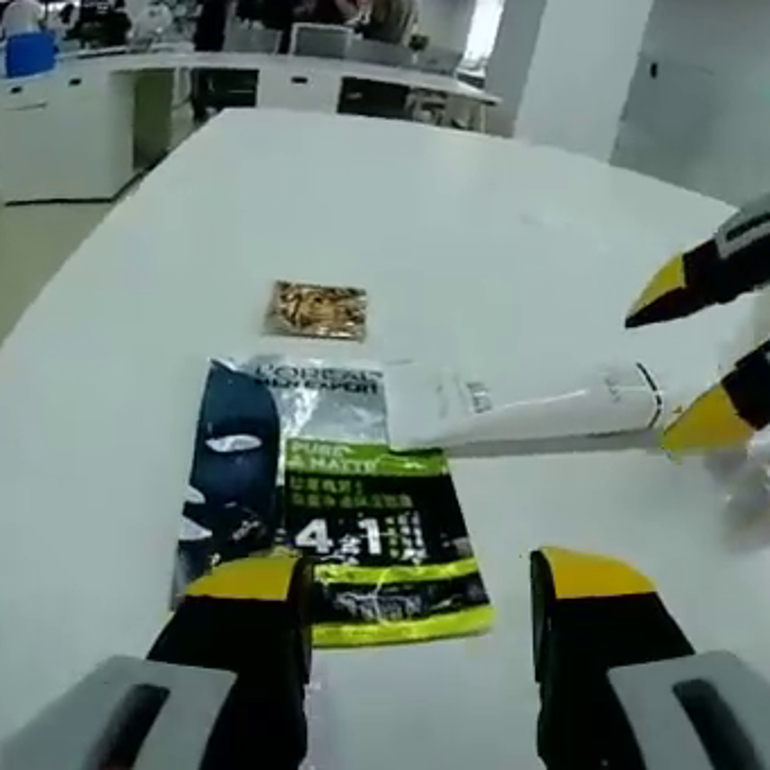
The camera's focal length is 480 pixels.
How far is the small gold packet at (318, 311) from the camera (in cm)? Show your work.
Actual size ≈ 6.5 cm
Edge pixels: (268, 306), (367, 316)
Apparent size = √((367 - 268)² + (316 - 306)²) = 100 px
Distance from the camera = focal length × actual size / apparent size = 480 × 6.5 / 100 = 31.2 cm
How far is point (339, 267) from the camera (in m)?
0.359
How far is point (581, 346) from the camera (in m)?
0.330
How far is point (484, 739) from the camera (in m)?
0.116
